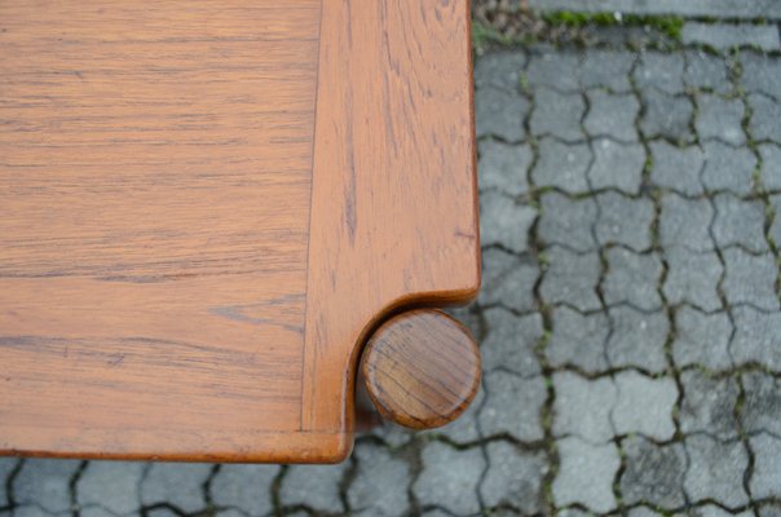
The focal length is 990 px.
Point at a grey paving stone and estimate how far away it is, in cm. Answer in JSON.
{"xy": [582, 484], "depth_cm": 154.1}
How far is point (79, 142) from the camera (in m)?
1.10
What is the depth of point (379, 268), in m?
1.06
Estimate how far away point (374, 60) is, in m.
1.12
